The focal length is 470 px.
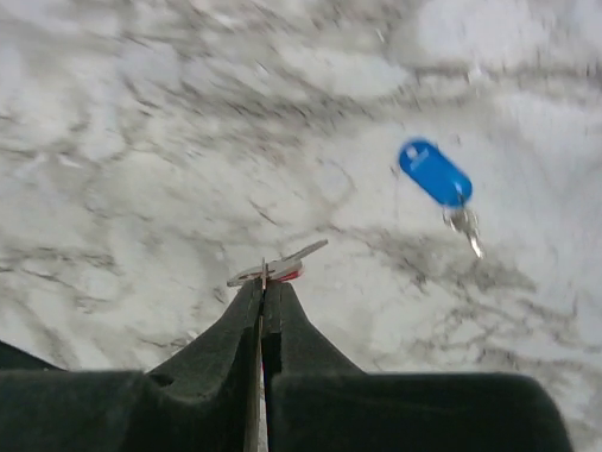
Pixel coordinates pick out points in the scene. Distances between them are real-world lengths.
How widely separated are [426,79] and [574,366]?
0.196 metres

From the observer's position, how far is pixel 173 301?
34.1 centimetres

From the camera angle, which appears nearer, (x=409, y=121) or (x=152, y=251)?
(x=409, y=121)

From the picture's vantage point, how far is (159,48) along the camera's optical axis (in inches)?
11.55

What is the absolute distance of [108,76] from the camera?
30.6 cm

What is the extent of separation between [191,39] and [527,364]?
0.292 metres

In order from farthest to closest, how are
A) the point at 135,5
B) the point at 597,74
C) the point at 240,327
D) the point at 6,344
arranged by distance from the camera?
the point at 6,344 → the point at 135,5 → the point at 597,74 → the point at 240,327

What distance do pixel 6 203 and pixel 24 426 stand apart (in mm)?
384

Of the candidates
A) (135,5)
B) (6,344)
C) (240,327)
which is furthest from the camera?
(6,344)

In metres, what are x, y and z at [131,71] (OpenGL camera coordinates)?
(-0.111, 0.100, -0.302)

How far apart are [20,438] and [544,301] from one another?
30.3 cm

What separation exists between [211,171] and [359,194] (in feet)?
0.320

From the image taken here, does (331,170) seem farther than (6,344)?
No

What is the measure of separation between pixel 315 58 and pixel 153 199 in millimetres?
144

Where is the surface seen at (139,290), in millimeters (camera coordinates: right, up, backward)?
(-121, -48, -345)

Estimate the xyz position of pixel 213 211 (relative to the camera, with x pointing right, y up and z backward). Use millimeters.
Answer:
(-59, 10, -315)

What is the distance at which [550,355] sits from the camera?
0.290m

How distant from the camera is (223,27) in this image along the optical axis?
281 mm

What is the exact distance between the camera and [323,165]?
29.0cm

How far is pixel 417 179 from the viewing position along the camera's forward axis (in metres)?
0.278

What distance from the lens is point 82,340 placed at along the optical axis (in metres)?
0.371

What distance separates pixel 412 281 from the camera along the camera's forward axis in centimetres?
29.7
